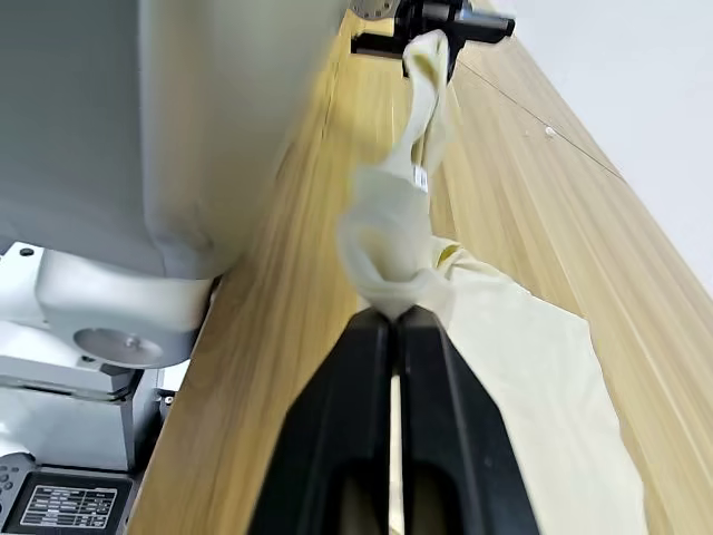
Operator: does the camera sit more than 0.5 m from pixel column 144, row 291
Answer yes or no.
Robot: no
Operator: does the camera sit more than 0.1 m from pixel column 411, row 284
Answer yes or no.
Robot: no
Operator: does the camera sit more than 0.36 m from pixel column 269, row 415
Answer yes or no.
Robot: no
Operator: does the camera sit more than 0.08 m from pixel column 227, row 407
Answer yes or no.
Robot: yes
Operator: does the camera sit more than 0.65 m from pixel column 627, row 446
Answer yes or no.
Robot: no
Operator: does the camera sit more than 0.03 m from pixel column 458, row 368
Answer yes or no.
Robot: yes
